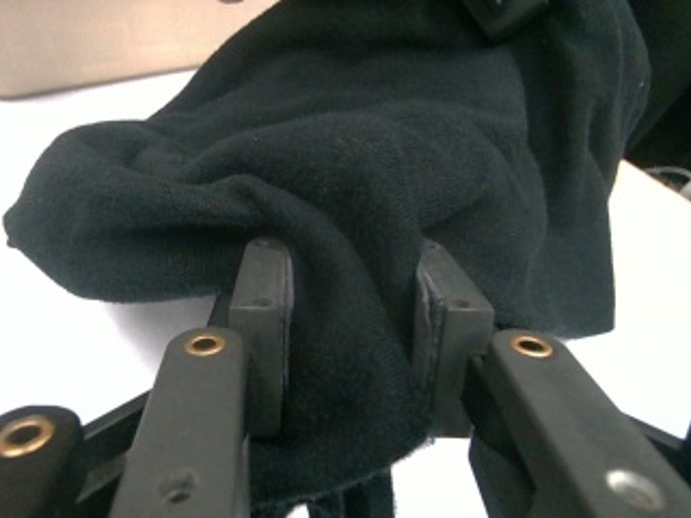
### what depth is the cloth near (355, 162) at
9.7 centimetres.

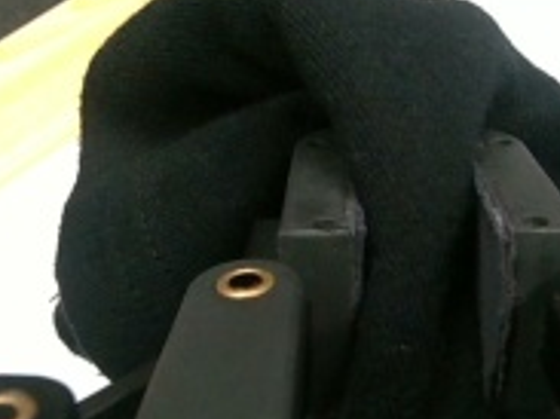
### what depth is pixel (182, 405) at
6.2 centimetres.

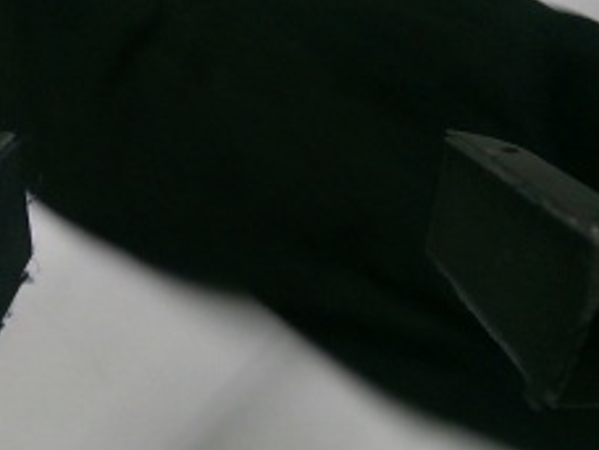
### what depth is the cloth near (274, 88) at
20.9 centimetres.

